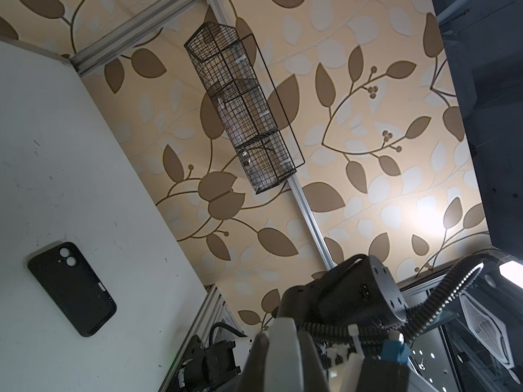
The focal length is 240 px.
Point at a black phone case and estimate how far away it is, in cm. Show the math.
Pixel: (71, 289)
Endpoints: (46, 250), (104, 323)
Apparent size = sqrt((104 - 46)^2 + (323 - 250)^2) = 93 px
Actual size ≈ 15.2 cm
Distance from the camera = focal length * actual size / apparent size = 240 * 15.2 / 93 = 39.2 cm
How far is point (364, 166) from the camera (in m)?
0.735
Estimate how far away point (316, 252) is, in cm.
80.8
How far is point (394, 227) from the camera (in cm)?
78.3
